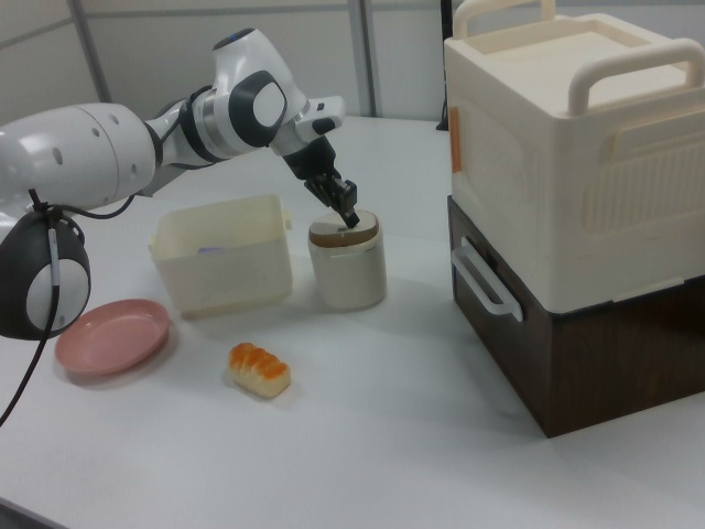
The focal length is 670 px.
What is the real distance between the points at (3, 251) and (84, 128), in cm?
15.6
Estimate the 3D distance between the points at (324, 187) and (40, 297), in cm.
54.8
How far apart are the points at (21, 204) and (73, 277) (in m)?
0.09
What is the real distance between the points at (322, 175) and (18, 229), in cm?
52.4
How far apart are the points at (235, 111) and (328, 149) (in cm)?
20.1
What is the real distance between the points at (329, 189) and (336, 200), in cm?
2.7
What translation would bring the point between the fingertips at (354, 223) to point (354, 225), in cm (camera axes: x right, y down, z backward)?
0.0, 0.5, 1.4
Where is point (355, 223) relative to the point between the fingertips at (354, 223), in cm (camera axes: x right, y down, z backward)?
0.2, 0.1, 1.6
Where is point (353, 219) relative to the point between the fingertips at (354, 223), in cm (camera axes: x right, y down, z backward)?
-0.2, -0.4, 2.1
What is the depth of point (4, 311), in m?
0.57
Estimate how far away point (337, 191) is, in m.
1.06
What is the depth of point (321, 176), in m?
1.05
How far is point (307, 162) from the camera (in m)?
1.02
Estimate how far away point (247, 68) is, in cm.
90.4
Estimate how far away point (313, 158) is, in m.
1.02
